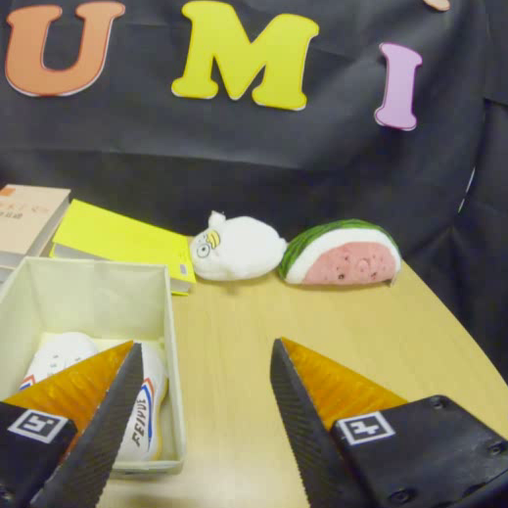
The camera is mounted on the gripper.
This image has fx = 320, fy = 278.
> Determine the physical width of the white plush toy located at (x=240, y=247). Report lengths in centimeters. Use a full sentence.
For the white plush toy located at (x=240, y=247), the width is 16.3 centimeters.
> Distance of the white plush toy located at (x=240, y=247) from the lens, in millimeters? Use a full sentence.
The white plush toy located at (x=240, y=247) sits 523 millimeters from the camera.
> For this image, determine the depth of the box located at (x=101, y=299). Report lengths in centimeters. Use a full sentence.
The box located at (x=101, y=299) appears at a camera distance of 35.5 centimeters.
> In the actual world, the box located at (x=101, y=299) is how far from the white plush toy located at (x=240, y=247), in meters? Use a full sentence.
The straight-line distance between the box located at (x=101, y=299) and the white plush toy located at (x=240, y=247) is 0.254 meters.
